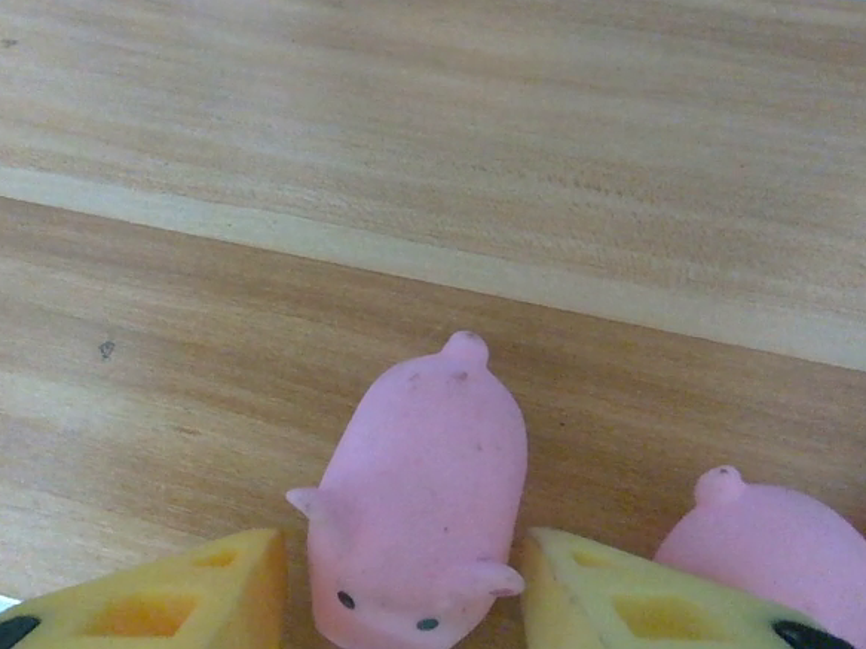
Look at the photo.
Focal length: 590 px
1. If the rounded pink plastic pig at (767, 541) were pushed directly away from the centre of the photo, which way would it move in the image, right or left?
right
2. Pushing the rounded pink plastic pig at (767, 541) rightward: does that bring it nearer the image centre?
no
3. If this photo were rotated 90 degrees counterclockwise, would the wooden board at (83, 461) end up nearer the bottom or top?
bottom
